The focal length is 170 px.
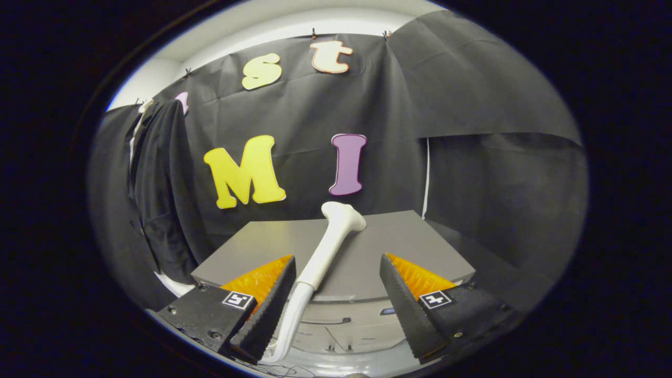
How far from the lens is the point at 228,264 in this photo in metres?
0.273

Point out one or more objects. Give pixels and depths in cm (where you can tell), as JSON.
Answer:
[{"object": "dark garment", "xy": [157, 189]}, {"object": "steamer", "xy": [328, 247], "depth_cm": 25.8}]

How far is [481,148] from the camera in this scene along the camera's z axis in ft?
1.197

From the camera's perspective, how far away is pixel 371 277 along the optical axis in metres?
0.220

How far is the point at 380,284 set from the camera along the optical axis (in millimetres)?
202

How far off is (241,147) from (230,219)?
385 mm

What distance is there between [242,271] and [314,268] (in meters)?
0.171

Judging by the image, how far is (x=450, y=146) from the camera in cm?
49.4

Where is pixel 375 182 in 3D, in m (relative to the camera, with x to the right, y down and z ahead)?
(0.148, -0.045, 0.710)

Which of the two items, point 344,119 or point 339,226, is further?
point 344,119

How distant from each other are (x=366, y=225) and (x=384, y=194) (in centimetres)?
33.1

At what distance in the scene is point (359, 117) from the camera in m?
0.611

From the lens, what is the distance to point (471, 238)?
17.67 inches

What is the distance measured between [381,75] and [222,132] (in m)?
0.749

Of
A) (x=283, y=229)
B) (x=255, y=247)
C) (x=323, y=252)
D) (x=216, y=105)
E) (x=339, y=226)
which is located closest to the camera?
(x=323, y=252)

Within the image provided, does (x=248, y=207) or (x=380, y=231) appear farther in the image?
(x=248, y=207)

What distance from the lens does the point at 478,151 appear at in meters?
0.381

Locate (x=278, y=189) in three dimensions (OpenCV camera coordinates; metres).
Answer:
(-0.258, -0.009, 0.668)
